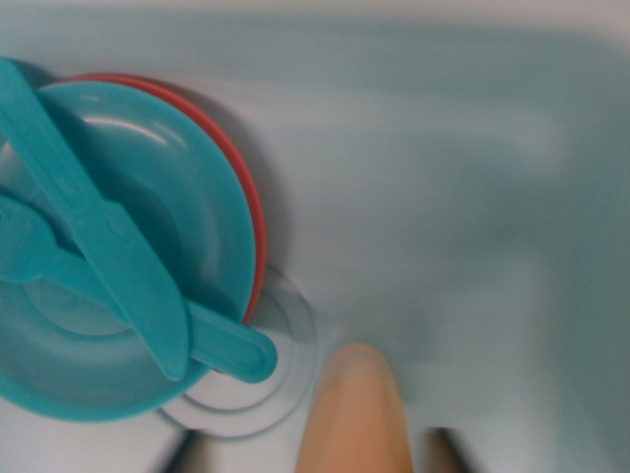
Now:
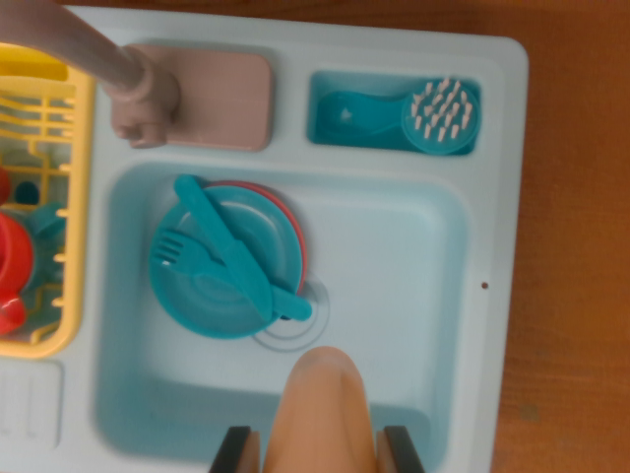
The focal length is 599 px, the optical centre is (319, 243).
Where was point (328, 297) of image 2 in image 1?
[314, 325]
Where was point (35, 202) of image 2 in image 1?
out of view
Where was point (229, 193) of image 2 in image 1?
[99, 98]
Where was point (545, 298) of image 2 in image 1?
out of view
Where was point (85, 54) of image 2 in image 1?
out of view
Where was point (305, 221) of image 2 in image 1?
[266, 164]
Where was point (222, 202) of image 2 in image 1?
[85, 118]
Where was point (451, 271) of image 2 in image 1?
[604, 268]
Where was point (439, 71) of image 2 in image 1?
out of view
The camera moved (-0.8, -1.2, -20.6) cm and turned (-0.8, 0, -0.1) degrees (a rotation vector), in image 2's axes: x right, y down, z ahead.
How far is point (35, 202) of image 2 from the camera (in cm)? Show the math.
In image 1: out of view, so can't triangulate
Depth by eye ≈ 40.0 cm
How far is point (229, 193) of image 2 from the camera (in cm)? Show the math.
In image 1: (99, 98)
Lens distortion: small
Corrected for the turn = (99, 98) rotated by (0.8, 0, 0.1) degrees = (98, 89)
Parallax in x = 98 − 229 = -131 px
Pixels from centre = 98 − 319 = -221 px
Depth = (focal length × move right − pixels from centre × move ahead) / parallax = (599 × (-0.8) − (-221) × (-20.6)) / (-131) = (-479.2 − 4552.6) / (-131) = -5031.8 / (-131) = 38.4 cm
